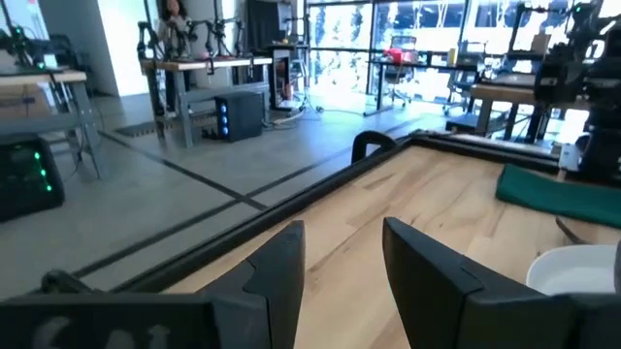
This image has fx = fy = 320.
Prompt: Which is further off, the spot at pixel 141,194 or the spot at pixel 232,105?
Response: the spot at pixel 232,105

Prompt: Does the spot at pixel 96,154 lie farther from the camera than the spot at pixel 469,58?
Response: no

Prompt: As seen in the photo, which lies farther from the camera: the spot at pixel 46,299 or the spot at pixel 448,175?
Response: the spot at pixel 448,175

